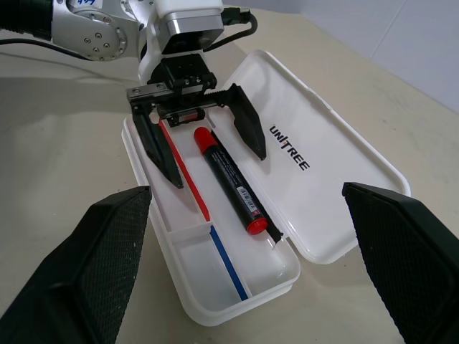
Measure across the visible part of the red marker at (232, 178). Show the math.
Real span: about 1.8 cm
Edges: (221, 185), (239, 174)
Span in pixels = sqrt((239 - 221)^2 + (185 - 174)^2) = 21 px
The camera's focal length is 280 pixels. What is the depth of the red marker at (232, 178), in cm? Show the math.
Depth = focal length * real span / span in pixels = 280 * 1.8 / 21 = 24.0 cm
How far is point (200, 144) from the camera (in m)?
0.269
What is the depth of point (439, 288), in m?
0.058
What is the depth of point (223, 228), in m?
0.225
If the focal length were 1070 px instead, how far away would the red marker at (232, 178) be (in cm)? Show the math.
Depth = focal length * real span / span in pixels = 1070 * 1.8 / 21 = 91.7 cm
